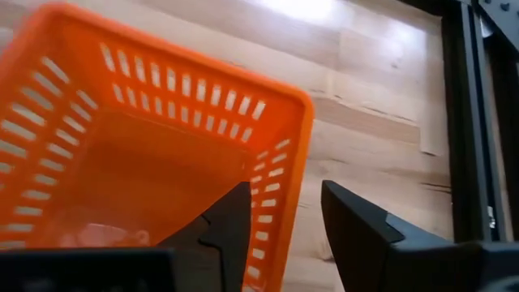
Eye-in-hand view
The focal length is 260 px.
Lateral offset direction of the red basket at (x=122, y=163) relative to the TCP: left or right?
Left.
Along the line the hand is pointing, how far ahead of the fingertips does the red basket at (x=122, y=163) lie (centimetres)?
3.2 centimetres.
